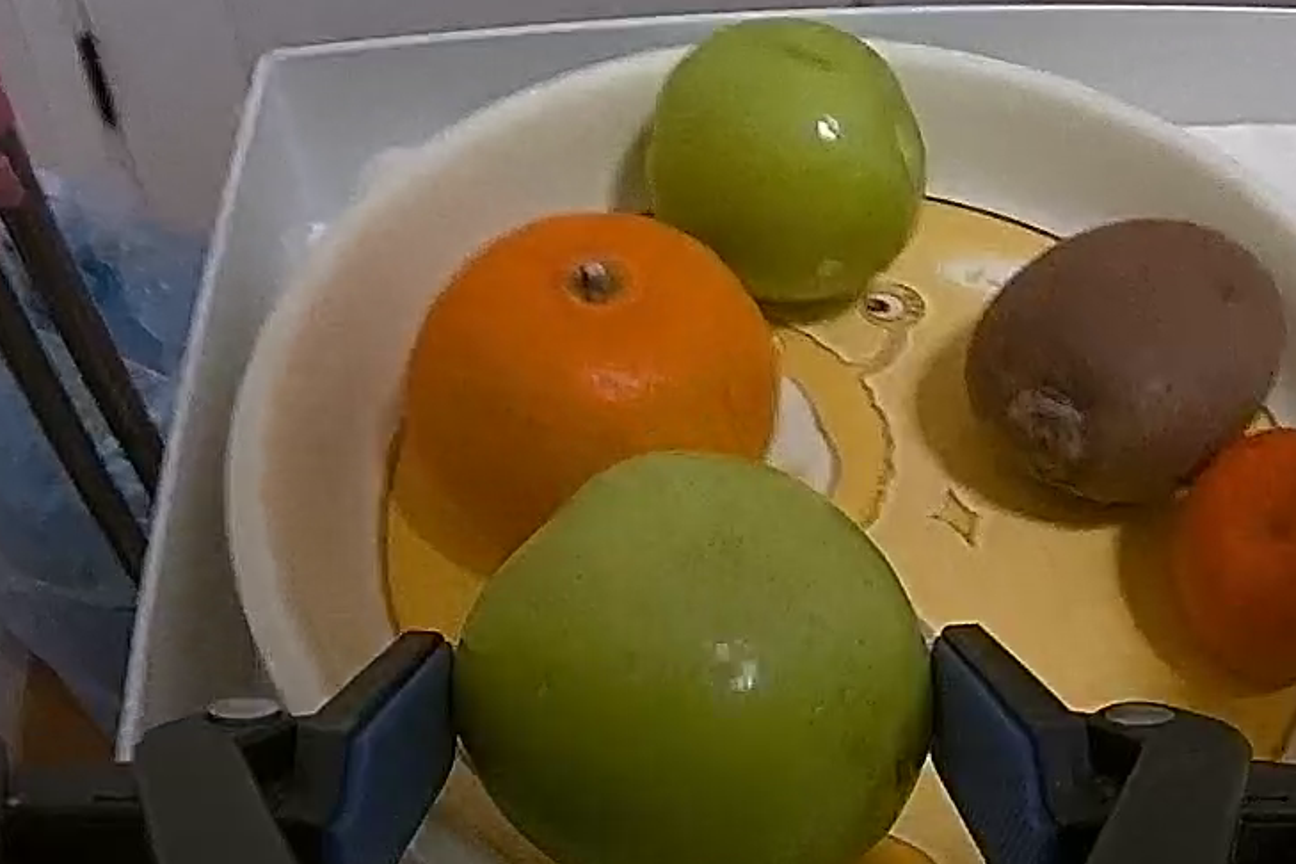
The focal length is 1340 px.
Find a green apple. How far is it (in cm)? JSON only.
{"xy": [697, 669], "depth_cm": 12.5}
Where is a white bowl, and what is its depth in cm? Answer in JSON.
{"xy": [1033, 148], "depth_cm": 26.8}
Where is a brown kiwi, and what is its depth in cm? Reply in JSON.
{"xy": [1133, 349], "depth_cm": 20.3}
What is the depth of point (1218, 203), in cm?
24.8
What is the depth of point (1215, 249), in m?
0.221
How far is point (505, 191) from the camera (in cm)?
25.2
